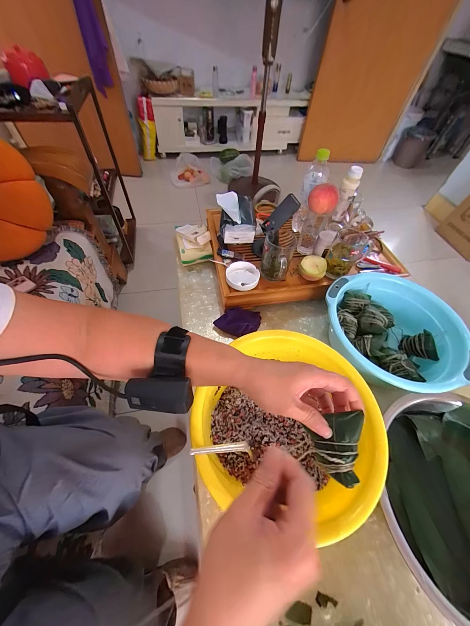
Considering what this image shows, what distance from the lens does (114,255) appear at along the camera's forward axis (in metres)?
1.083

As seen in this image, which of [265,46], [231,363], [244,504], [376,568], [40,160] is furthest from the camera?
[265,46]

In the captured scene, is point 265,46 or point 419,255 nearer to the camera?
point 265,46

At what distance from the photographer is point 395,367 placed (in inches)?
19.34

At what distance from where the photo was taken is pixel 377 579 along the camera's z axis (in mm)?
368

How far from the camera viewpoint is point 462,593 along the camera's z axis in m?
0.325

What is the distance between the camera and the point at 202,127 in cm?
186.5

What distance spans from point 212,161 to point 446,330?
2.050 metres

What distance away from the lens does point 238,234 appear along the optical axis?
25.16 inches

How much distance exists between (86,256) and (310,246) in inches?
29.03

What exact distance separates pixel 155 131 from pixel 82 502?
2.235m

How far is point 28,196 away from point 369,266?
3.282ft

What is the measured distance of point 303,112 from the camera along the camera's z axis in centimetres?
194.7

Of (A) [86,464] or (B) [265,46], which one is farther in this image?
(B) [265,46]

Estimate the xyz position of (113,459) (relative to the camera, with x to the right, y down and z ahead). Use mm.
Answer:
(-199, 241, 376)

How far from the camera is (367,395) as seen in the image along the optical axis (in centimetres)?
39.9

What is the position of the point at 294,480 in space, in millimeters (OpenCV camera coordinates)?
(47, 132, 181)

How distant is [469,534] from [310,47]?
282.9 centimetres

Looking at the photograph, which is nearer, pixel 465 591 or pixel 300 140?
pixel 465 591

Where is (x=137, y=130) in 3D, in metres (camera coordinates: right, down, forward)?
(-0.797, -1.493, 1.874)

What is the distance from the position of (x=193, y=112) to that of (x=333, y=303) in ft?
7.083

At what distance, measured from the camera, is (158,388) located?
0.788 ft

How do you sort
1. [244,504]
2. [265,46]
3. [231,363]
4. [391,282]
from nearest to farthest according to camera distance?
[244,504]
[231,363]
[391,282]
[265,46]
